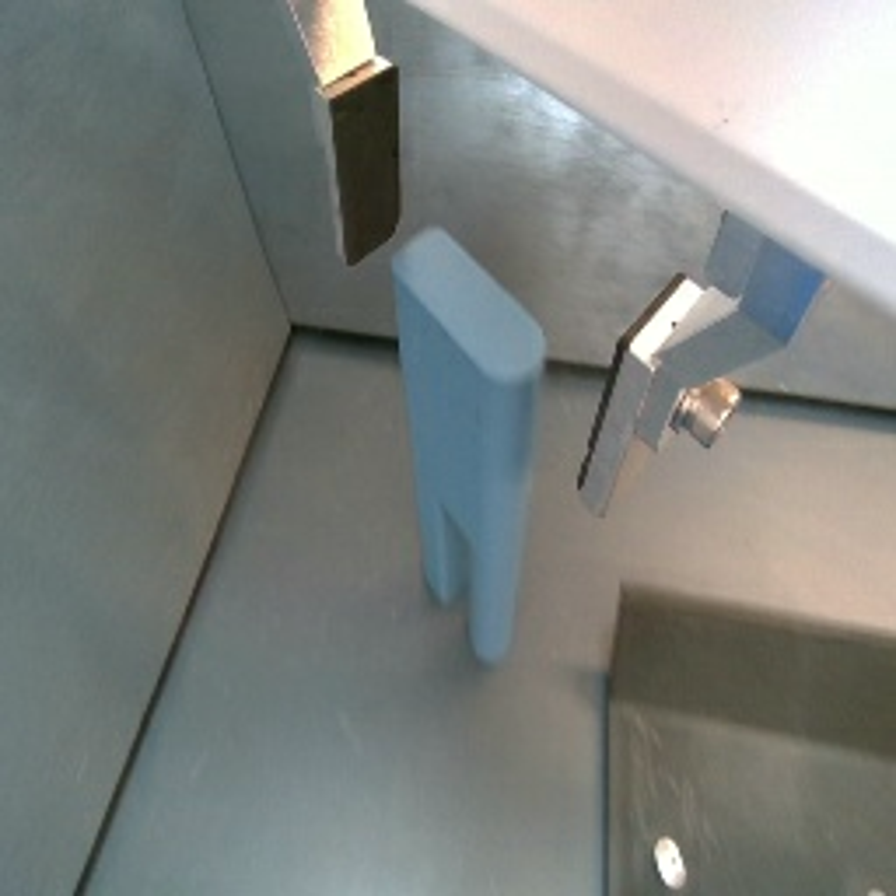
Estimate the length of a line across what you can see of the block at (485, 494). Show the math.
Physical size ≈ 14.7 cm
Edge pixels: (464, 253), (500, 654)
Apparent size = √((500 - 464)² + (654 - 253)²) = 403 px
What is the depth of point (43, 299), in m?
0.252
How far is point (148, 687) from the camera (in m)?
0.251
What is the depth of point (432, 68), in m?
0.317
